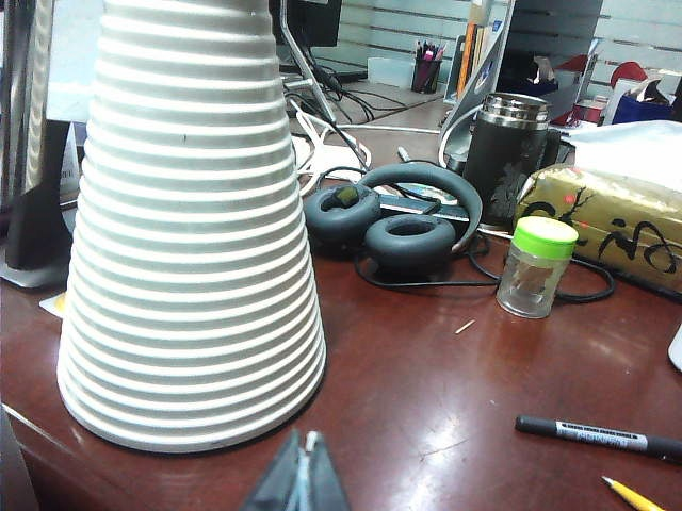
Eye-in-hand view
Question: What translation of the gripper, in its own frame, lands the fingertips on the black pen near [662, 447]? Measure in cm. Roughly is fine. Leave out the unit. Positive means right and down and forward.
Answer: (20, 17, 14)

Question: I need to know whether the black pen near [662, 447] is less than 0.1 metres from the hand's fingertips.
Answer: Nope.

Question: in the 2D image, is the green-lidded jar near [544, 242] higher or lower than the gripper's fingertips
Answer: Higher.

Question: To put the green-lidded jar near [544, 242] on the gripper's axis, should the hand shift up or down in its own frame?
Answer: down

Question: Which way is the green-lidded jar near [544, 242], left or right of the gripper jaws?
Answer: right

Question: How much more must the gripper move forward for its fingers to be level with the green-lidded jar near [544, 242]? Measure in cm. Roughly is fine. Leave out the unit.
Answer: 29

